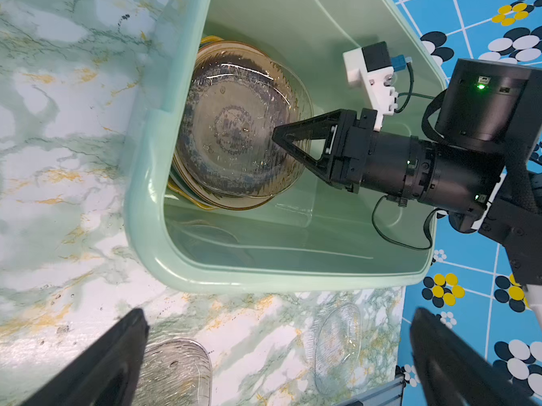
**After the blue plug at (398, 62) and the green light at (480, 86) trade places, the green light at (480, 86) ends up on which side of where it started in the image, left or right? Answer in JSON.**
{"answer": "left"}

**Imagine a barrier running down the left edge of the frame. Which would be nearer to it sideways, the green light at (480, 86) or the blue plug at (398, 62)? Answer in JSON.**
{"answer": "the blue plug"}

